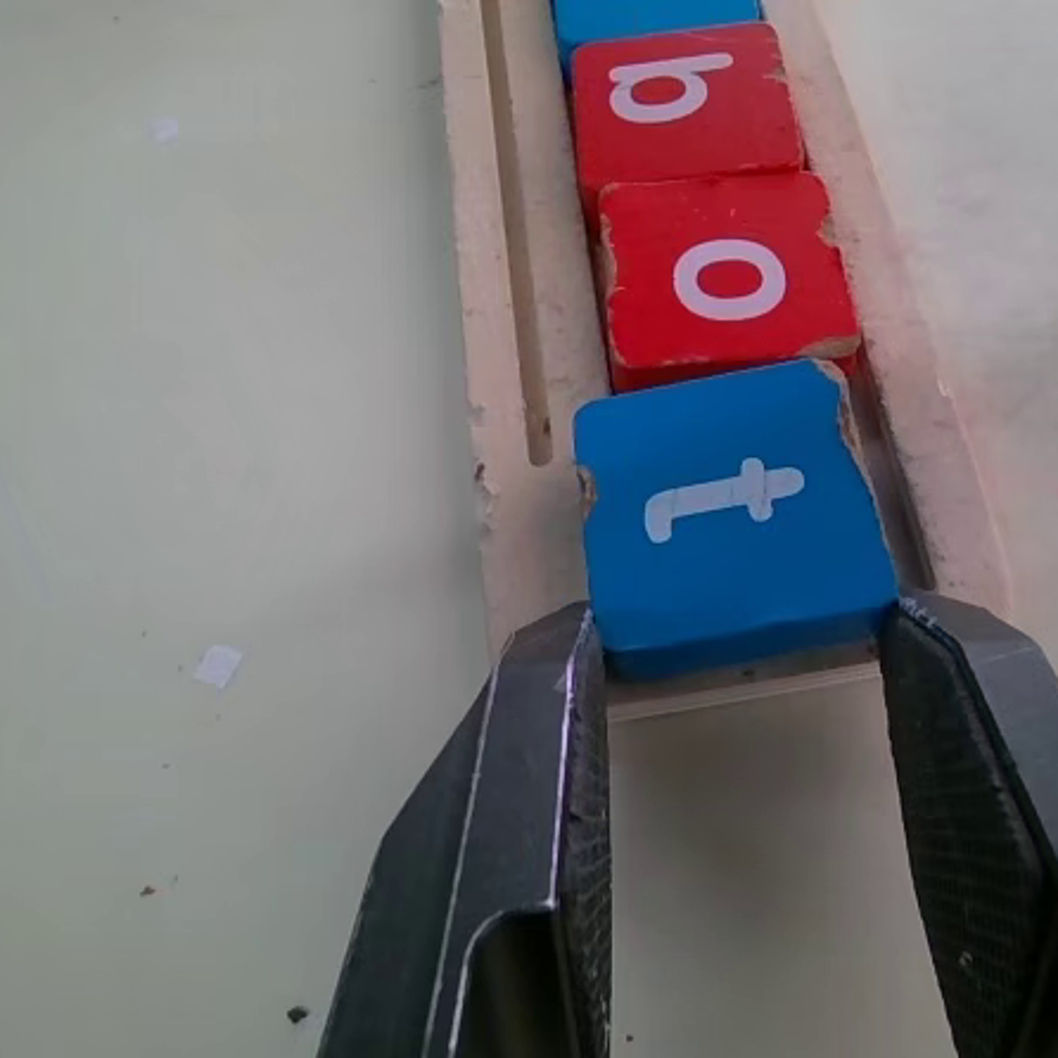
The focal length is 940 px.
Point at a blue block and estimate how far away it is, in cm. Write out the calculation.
Location: (736, 546)
Edges: (588, 547), (869, 492)
Span in the image = √((869 - 588)² + (547 - 492)²) = 286 px
Real span ≈ 3.0 cm
Depth = focal length × real span / span in the image = 940 × 3.0 / 286 = 9.9 cm
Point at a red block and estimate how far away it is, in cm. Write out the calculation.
Location: (722, 266)
Edges: (606, 289), (842, 268)
Span in the image = √((842 - 606)² + (289 - 268)²) = 237 px
Real span ≈ 3.0 cm
Depth = focal length × real span / span in the image = 940 × 3.0 / 237 = 11.9 cm
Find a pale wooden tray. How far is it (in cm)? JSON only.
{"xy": [537, 366], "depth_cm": 12.6}
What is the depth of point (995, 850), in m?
0.065
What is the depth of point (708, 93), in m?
0.131
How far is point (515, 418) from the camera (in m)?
0.122
